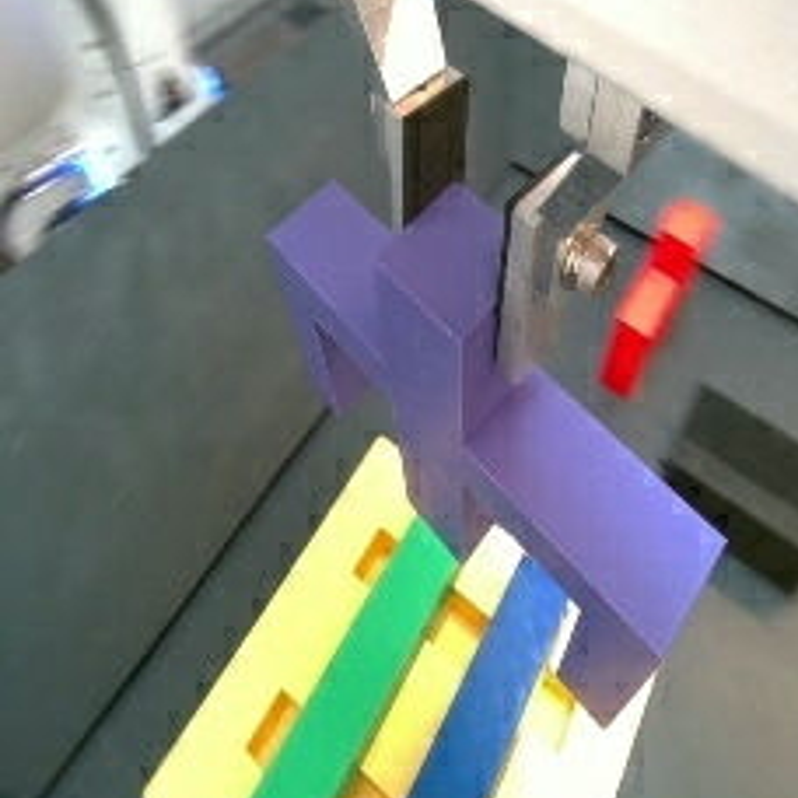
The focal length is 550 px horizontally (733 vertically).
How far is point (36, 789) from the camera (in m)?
0.35
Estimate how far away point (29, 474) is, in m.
0.35
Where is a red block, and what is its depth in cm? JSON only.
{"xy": [687, 232], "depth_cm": 46.6}
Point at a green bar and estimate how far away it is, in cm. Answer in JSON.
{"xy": [295, 796], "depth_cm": 29.0}
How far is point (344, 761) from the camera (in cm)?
29.9
